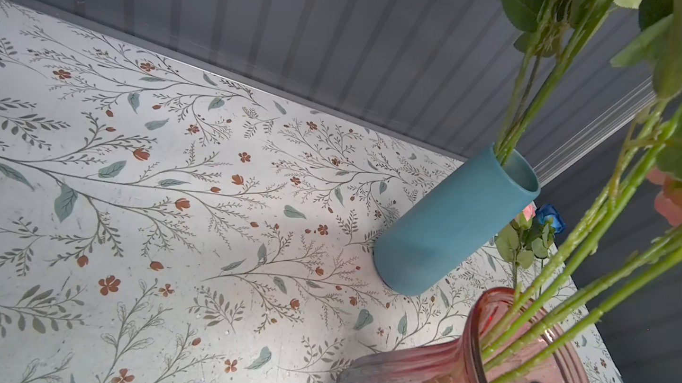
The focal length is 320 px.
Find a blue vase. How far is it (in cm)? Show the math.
Location: (450, 226)
Edges: (383, 280), (525, 159)
Apparent span = √((525 - 383)² + (280 - 159)²) = 187 px
Actual span ≈ 22.3 cm
Distance from the camera = focal length · actual span / apparent span = 320 · 22.3 / 187 = 38.2 cm
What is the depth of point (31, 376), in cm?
23.7
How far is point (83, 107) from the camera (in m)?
0.36
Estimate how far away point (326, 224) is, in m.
0.45
